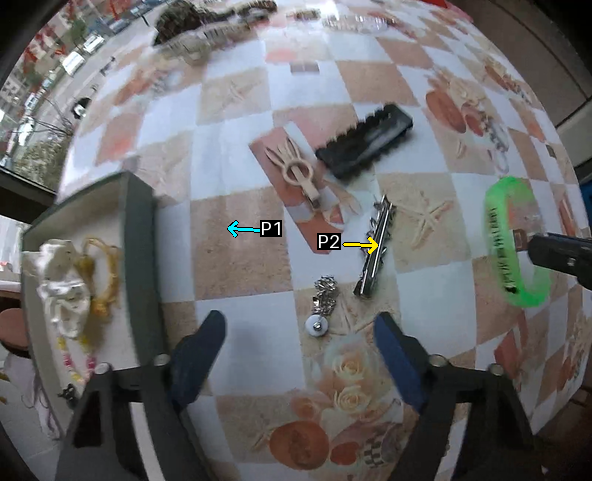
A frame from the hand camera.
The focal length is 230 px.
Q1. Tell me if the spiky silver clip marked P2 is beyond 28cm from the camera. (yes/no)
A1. no

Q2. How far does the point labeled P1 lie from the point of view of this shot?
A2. ~13.9cm

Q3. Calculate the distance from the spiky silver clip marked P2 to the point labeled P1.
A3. ~9.0cm

